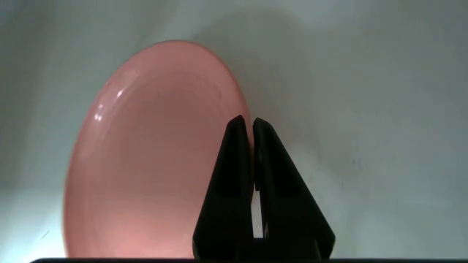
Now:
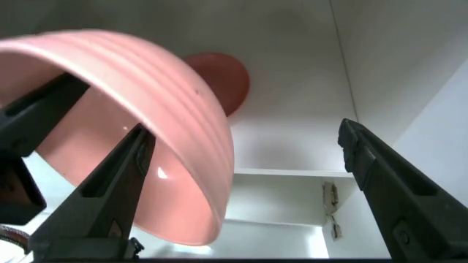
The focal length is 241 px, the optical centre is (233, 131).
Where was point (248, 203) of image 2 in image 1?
out of view
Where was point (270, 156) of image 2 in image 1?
out of view
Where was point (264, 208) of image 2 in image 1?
out of view
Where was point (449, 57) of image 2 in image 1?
out of view
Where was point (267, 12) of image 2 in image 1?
out of view
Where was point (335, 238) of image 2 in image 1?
out of view
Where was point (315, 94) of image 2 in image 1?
out of view
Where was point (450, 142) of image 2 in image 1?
out of view
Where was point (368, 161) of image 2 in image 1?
on the gripper
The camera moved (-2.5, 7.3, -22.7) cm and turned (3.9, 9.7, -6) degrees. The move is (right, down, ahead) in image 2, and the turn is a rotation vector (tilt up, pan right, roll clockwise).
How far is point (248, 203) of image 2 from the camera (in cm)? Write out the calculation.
In image 1: out of view, so can't triangulate
Depth by eye ≈ 55.5 cm
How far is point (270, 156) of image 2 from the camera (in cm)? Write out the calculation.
In image 1: out of view, so can't triangulate
Depth by eye ≈ 30.6 cm
